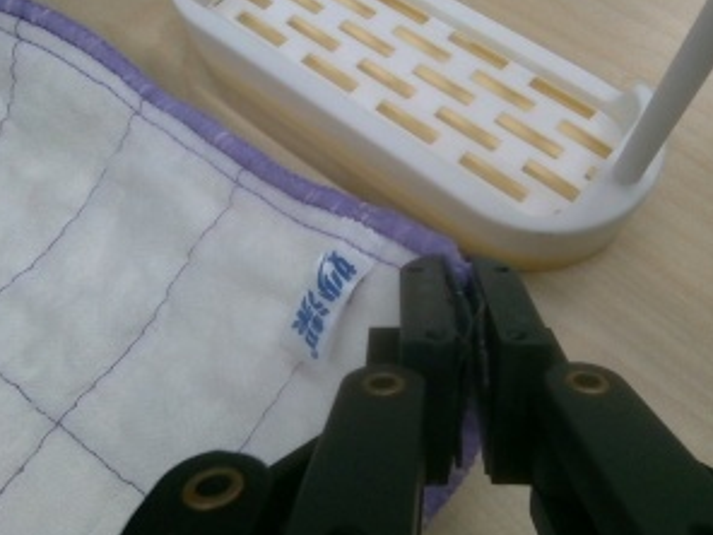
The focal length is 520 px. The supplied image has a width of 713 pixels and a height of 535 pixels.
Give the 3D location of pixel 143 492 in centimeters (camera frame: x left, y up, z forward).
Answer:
(5.3, -5.6, 13.6)

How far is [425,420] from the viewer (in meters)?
0.071

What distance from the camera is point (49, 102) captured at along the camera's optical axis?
0.173m

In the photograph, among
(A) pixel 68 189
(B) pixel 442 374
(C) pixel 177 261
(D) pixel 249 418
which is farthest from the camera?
(A) pixel 68 189

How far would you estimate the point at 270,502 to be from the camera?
2.25 inches

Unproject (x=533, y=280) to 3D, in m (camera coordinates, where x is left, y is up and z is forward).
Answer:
(-0.051, -0.004, 0.145)

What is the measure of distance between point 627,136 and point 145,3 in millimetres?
180

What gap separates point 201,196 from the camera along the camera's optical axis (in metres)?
0.151

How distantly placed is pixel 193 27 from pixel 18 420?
0.126 meters

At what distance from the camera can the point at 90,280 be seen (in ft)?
0.505

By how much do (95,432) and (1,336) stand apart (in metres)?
0.042

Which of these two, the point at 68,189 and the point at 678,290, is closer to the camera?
the point at 678,290

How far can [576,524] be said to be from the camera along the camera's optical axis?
6.1 cm

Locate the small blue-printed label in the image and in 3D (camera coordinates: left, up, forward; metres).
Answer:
[326, 302], at (0.007, -0.008, 0.121)

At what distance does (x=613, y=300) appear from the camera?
0.140 meters

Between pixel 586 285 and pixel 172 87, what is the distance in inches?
5.98

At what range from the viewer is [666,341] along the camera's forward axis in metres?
0.134

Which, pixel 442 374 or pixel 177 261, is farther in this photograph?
pixel 177 261
